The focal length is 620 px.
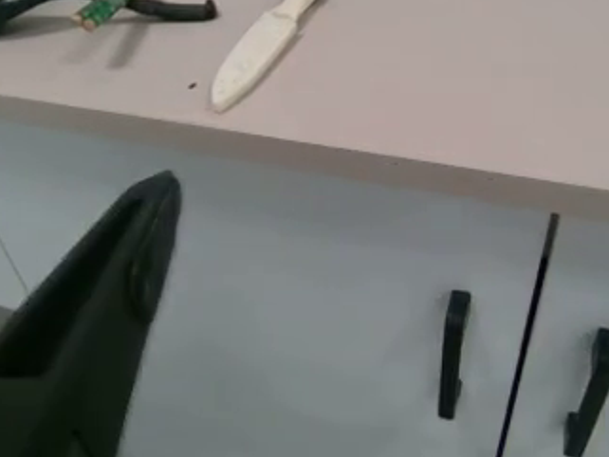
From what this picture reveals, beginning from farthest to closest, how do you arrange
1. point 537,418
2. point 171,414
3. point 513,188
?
1. point 171,414
2. point 537,418
3. point 513,188

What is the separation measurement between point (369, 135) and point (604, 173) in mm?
111

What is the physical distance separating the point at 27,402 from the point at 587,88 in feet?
1.058

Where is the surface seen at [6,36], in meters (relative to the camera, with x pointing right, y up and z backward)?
(-0.199, 0.128, -0.422)

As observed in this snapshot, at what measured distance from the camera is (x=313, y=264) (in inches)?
14.60

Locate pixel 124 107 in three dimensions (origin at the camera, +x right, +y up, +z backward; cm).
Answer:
(-9.6, 6.5, -33.4)

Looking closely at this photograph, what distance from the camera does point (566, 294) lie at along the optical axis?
0.319 m

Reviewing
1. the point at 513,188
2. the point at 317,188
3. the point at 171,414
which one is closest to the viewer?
the point at 513,188

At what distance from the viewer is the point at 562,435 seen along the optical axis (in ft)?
1.317

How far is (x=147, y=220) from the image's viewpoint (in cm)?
11.0

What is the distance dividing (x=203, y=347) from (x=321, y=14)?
264 mm

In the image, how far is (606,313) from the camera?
31.8 cm

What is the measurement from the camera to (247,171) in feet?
1.106

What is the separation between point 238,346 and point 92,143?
0.183m

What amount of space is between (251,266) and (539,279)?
0.176m

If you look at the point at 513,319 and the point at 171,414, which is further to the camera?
the point at 171,414

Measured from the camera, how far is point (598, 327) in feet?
1.073

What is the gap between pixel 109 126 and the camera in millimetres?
335

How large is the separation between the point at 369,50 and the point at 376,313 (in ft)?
0.535

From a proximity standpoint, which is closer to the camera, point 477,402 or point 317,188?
point 317,188

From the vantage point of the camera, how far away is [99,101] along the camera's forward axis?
34.0cm

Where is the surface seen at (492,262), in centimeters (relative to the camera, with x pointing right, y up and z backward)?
(10.0, -1.9, -32.2)

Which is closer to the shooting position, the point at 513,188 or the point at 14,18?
the point at 513,188
